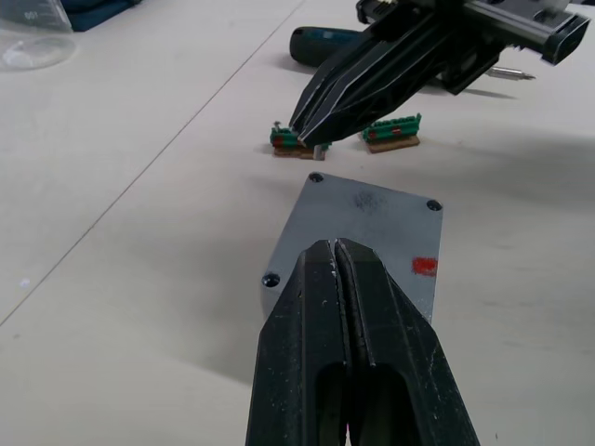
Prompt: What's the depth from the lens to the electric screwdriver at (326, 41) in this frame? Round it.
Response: ~0.36 meters

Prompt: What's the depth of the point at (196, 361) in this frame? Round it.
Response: ~0.19 meters

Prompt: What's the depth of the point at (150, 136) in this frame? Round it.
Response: ~0.31 meters

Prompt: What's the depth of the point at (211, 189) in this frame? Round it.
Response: ~0.27 meters

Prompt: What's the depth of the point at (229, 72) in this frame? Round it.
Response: ~0.38 meters

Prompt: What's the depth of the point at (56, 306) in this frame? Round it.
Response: ~0.21 meters

